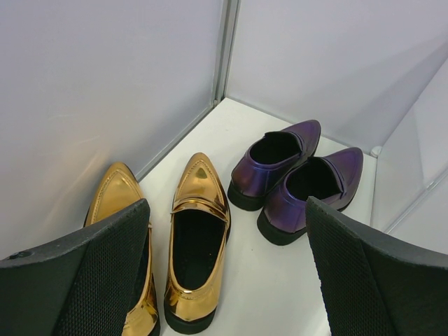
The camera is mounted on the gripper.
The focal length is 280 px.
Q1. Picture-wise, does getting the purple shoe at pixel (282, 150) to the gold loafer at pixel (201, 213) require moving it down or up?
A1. down

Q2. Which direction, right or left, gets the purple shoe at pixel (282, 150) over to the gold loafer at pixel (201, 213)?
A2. left

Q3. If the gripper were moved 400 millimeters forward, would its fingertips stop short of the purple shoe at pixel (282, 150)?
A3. no

